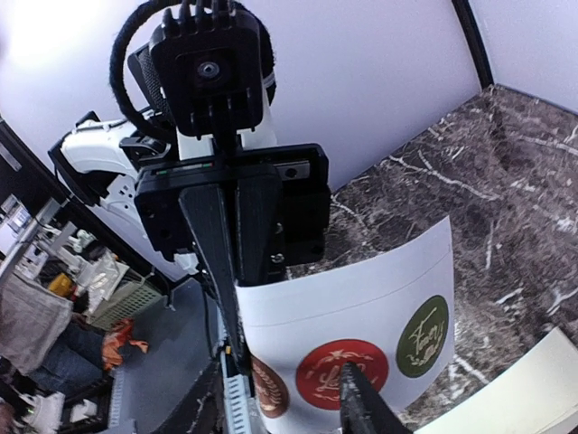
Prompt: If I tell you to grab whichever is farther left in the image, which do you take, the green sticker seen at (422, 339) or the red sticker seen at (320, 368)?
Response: the red sticker

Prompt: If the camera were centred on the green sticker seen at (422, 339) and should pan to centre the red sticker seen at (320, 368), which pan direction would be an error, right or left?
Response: right

